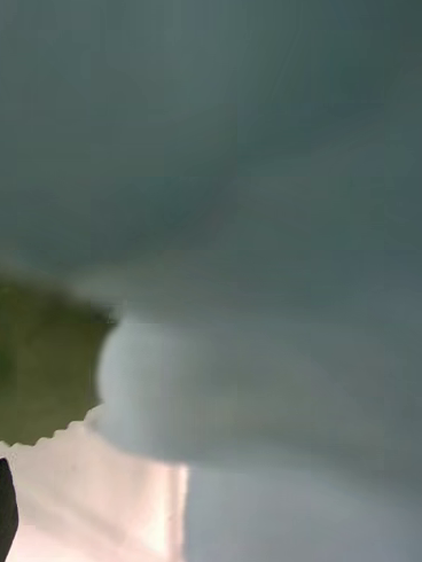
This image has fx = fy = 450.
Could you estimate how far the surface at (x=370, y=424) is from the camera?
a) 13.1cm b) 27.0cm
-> a
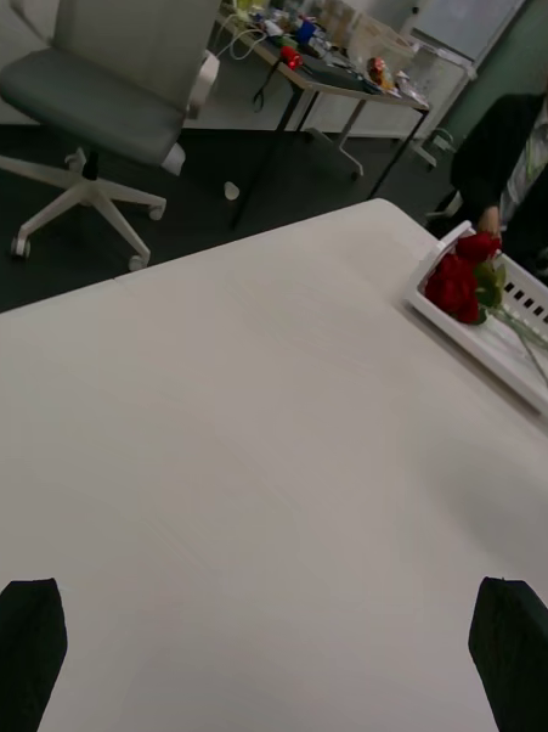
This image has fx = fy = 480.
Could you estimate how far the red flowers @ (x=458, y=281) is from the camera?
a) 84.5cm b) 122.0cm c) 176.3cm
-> a
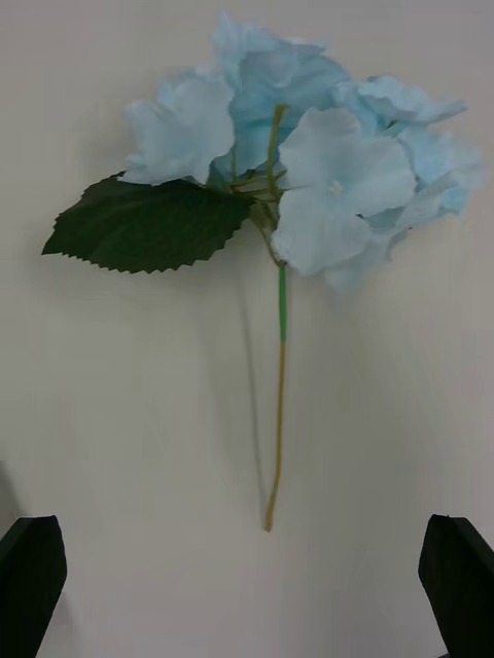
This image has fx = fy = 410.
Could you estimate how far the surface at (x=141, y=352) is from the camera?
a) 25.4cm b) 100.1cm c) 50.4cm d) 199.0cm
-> a
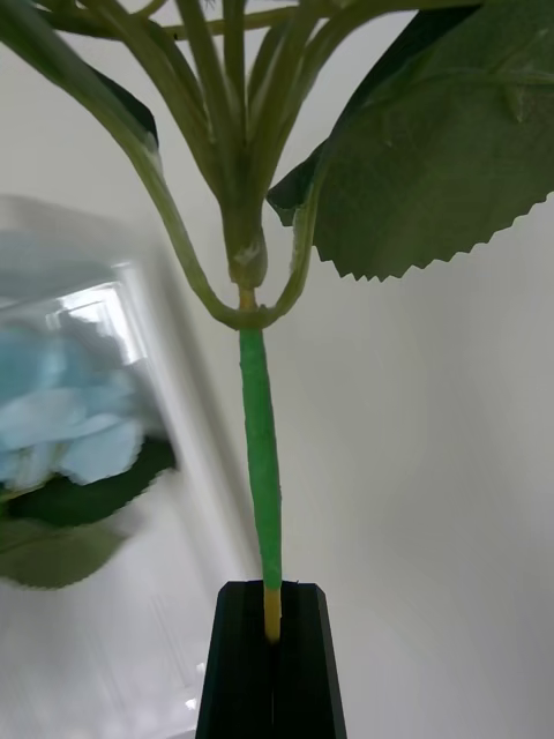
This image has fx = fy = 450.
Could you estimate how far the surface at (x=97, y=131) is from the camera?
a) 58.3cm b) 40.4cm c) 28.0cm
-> c
